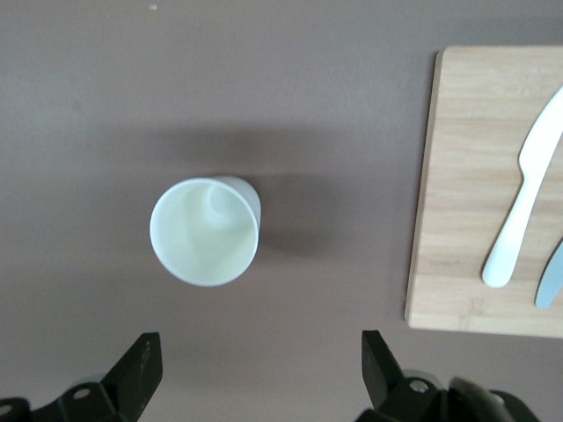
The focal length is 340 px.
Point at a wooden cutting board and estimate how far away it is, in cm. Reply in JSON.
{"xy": [491, 91], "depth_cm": 25.2}
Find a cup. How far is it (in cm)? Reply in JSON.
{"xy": [206, 217], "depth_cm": 30.6}
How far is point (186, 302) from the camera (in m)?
0.335
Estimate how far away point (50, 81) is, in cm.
29.3
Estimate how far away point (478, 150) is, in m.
0.264
